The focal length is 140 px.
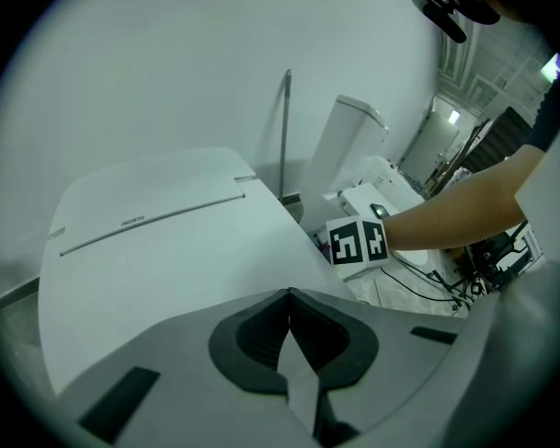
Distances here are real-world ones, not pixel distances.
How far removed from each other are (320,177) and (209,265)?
0.481m

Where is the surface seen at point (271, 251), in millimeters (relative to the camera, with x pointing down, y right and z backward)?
(36, -11, -177)

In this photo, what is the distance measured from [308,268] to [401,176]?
1.557 metres

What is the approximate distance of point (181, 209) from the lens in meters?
0.172

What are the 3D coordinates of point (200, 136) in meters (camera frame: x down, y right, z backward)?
(-0.314, -0.288, -0.413)

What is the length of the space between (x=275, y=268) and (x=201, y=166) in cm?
23.6

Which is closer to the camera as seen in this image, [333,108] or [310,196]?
[333,108]

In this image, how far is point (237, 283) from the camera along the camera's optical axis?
14.0 cm

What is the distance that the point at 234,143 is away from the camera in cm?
51.3

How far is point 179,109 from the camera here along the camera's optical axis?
30.5 cm

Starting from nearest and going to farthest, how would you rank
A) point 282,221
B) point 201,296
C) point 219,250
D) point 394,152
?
point 201,296 → point 219,250 → point 282,221 → point 394,152

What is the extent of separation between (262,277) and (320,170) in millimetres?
460

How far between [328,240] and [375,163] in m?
1.424

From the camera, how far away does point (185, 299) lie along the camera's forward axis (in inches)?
4.45

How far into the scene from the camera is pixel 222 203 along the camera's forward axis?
20.3 centimetres

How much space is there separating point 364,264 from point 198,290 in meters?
0.187

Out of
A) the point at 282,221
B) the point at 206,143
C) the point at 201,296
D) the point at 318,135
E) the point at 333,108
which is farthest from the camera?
the point at 318,135

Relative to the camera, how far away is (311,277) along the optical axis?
168mm

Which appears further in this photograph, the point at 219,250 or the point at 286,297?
the point at 219,250

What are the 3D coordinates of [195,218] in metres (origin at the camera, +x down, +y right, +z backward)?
(-0.007, -0.115, -0.172)

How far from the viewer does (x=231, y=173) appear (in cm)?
25.5

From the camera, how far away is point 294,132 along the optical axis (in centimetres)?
63.0

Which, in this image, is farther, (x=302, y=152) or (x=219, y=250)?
(x=302, y=152)
